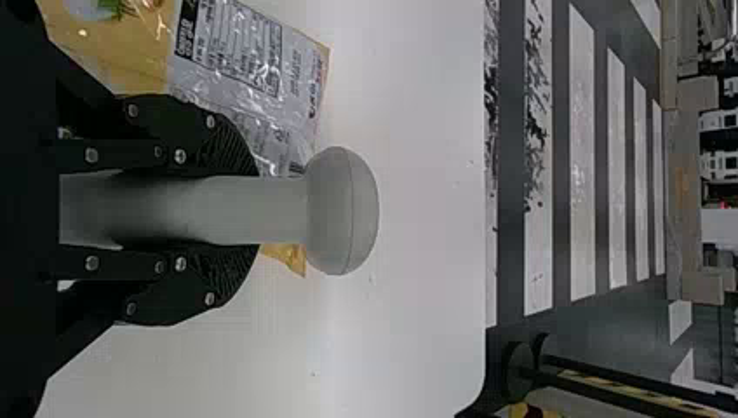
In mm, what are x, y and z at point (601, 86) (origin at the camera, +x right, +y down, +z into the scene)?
(2010, -1076, 3331)

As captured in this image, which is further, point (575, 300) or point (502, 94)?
point (575, 300)

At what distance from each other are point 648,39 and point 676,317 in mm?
3983

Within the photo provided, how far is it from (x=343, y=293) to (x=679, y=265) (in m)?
6.52

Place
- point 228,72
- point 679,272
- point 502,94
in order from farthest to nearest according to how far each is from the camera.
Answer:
point 679,272 → point 502,94 → point 228,72

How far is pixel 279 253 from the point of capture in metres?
0.27

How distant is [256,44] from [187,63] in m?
0.05

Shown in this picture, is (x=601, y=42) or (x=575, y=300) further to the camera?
(x=601, y=42)

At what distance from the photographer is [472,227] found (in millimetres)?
503

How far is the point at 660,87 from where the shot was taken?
5088 mm

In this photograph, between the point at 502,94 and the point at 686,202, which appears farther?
the point at 686,202

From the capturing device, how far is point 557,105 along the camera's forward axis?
2.64 metres

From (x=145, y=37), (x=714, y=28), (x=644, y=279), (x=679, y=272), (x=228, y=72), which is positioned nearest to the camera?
(x=145, y=37)

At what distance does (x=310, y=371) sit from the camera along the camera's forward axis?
329mm

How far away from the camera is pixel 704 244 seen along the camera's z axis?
6919 millimetres

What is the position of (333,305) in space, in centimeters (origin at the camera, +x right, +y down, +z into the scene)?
(-3.8, 9.0, 34.7)

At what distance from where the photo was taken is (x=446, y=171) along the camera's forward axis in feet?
1.54

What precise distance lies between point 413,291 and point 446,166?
0.16m

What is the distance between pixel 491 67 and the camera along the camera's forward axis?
2034 mm

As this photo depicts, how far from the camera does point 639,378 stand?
202.9 cm

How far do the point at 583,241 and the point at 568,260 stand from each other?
357 millimetres

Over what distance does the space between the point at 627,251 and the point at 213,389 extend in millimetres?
4442

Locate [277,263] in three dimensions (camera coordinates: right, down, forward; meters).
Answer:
(-0.080, 0.046, 0.310)
